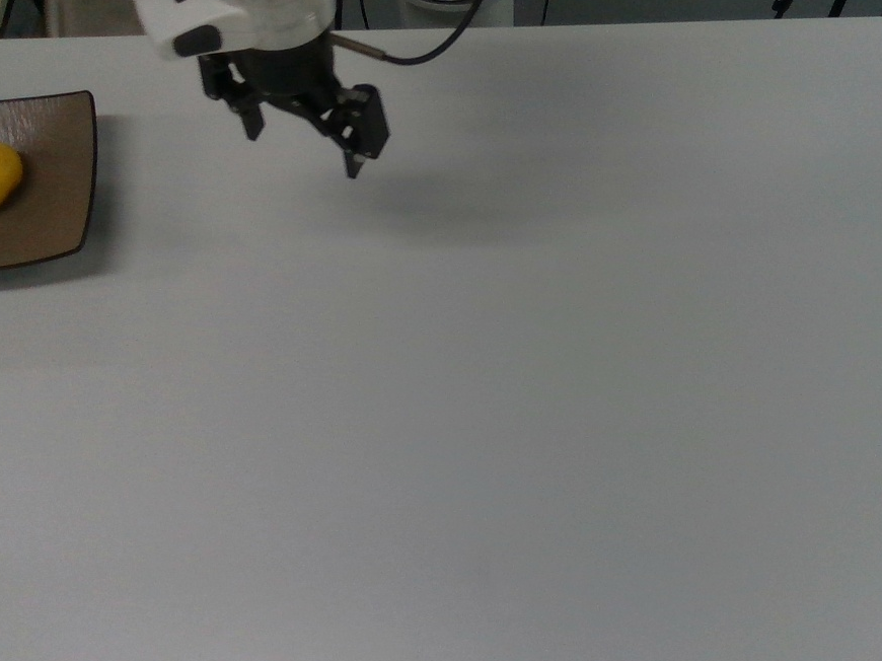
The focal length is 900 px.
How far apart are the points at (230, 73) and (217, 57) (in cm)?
3.9
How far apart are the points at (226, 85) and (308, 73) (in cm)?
12.5
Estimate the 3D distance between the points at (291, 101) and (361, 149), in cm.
6.6
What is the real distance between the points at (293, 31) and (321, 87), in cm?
7.9
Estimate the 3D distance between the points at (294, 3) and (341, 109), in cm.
14.6
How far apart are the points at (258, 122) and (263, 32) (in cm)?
18.6
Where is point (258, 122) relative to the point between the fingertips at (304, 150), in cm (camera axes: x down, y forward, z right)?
-2.2, -0.9, -3.8
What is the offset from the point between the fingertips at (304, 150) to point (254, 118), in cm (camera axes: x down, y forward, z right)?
-2.4, -1.7, -3.8
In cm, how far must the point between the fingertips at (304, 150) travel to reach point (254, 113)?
5.0
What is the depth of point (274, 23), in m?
0.594
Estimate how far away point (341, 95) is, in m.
0.691
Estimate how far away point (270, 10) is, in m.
0.583
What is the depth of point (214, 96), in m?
0.739
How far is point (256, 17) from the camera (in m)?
0.588
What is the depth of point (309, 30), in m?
0.612
